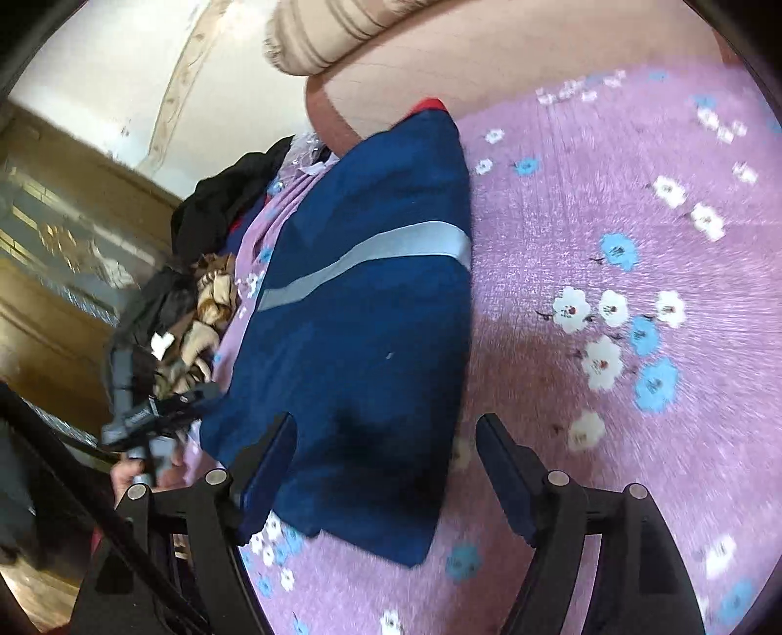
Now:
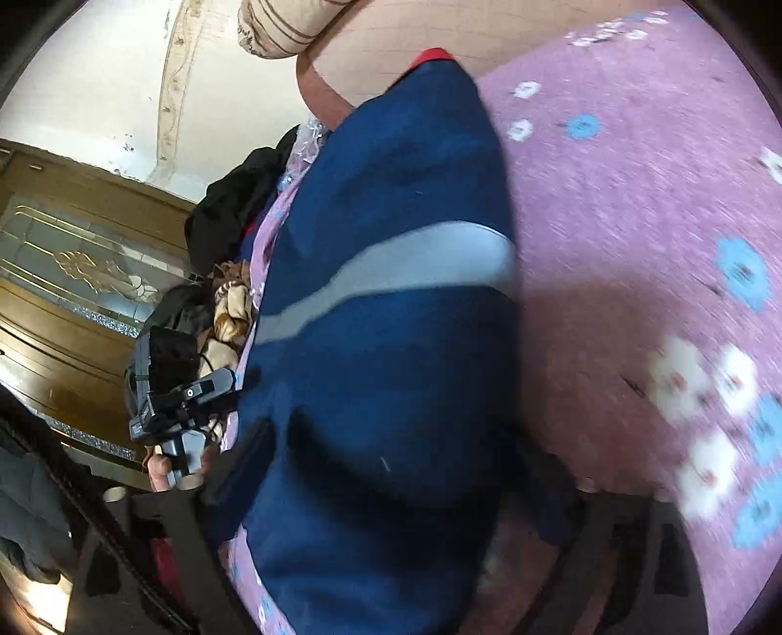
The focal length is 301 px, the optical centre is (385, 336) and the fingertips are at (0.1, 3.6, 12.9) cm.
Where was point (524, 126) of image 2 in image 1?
[487, 164]
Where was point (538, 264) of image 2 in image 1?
[485, 252]
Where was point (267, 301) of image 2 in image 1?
[271, 278]
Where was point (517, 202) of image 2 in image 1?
[475, 215]
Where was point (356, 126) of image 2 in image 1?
[369, 147]
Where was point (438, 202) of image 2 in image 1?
[423, 211]
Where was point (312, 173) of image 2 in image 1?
[325, 179]
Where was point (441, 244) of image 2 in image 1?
[424, 235]
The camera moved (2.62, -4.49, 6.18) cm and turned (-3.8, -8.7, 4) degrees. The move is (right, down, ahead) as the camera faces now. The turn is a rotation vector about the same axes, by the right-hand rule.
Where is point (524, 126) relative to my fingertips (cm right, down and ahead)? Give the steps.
Same point in image 1: (487, 164)
Lens distortion: too large to triangulate
Depth by eye ≈ 14.2 cm
Right of the camera ≈ 8.9 cm
Down from the camera ≈ -13.4 cm
Offset = (right, down, depth) - fingertips = (8.9, -13.4, 14.2) - (0.1, 3.6, 12.9) = (8.8, -17.0, 1.3) cm
Would the fingertips close on that exact spot? no
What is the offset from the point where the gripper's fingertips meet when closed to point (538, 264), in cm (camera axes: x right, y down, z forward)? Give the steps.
Same point in image 1: (485, 252)
Lens distortion: significant, but it mostly cancels in the depth
Without the rotation = (485, 252) rotated by (3.8, 8.7, -4) degrees = (534, 215)
Disparity in y = 215 - 264 = -49 px
Pixels from centre = 215 - 336 = -121 px
Depth = (focal length · move down - pixels from centre · move ahead) / disparity = (301 · (-4.49) - (-121) · 6.18) / (-49) = (-1351.49 - (-747.78)) / (-49) = -603.71 / (-49) = 12.3 cm
Right of the camera ≈ 7.1 cm
Down from the camera ≈ -3.3 cm
Offset = (right, down, depth) - fingertips = (7.1, -3.3, 12.3) - (0.1, 3.6, 12.9) = (7.0, -6.9, -0.6) cm
Would the fingertips close on that exact spot? no
